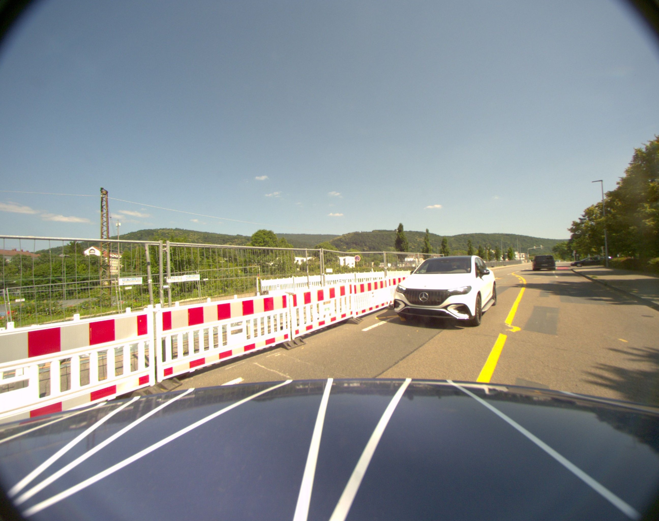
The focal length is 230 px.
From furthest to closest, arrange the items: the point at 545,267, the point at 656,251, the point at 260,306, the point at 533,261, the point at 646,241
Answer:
the point at 533,261 → the point at 545,267 → the point at 656,251 → the point at 646,241 → the point at 260,306

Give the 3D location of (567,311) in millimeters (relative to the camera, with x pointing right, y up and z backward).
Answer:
(7117, -1451, -6953)

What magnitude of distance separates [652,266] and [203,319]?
25891 mm

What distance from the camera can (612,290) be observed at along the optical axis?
1077 centimetres

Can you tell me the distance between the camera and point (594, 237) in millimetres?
38185

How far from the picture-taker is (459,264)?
268 inches

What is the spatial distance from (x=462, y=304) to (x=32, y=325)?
21.2 metres

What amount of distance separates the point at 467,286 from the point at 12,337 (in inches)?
671

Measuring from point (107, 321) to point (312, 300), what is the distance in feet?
42.9

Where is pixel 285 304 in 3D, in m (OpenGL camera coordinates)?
(-0.91, -0.84, -4.69)

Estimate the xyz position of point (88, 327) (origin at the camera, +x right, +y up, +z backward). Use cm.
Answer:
(-1104, -292, -1054)

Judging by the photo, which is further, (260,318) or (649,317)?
(649,317)

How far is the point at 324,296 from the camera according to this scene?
5406 millimetres

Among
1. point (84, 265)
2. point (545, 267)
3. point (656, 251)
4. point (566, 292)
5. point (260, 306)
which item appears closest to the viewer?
point (260, 306)

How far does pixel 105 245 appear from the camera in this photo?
72.7ft

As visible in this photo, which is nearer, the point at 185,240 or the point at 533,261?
the point at 185,240

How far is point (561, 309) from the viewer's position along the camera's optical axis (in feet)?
23.4

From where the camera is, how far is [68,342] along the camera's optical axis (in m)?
2.38

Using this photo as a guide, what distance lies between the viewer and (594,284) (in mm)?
13267

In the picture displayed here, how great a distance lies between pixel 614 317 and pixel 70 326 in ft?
70.1

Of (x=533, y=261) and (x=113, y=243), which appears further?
(x=533, y=261)

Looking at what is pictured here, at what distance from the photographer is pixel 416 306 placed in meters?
5.64

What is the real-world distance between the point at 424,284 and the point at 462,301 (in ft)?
3.53
